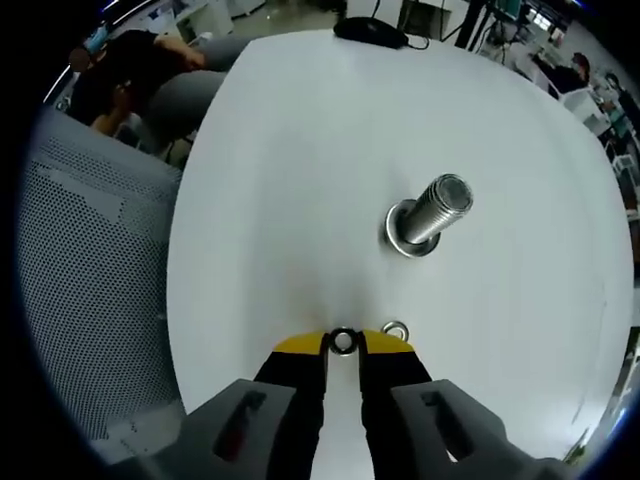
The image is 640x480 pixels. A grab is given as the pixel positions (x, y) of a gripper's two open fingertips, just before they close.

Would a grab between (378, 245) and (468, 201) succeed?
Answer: Yes

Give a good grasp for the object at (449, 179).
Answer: [[414, 167], [433, 274]]

